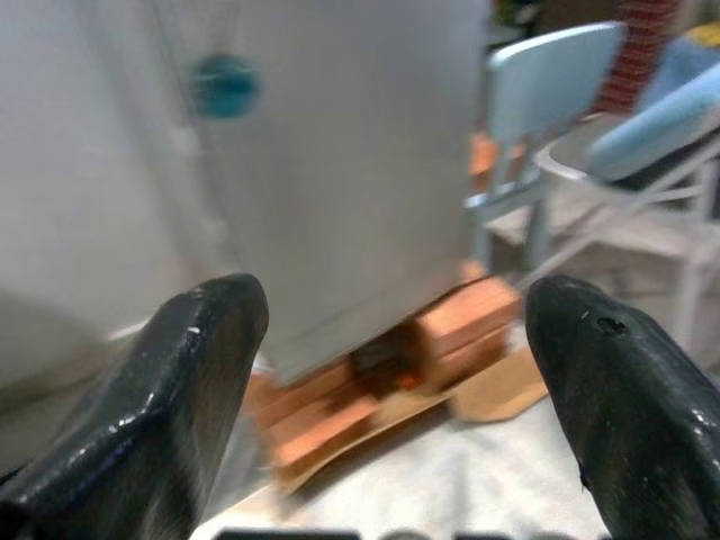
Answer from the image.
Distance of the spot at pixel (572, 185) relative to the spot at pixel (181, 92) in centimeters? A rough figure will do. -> ~73cm
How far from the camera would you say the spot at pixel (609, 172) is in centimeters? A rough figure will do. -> ~82cm
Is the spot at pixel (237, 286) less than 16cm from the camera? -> yes
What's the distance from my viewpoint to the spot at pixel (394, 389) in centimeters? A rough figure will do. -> ~99cm
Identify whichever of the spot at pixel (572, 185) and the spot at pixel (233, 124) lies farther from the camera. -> the spot at pixel (572, 185)
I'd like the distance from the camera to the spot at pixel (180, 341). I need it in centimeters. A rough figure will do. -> ~7cm
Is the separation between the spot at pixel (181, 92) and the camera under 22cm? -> no
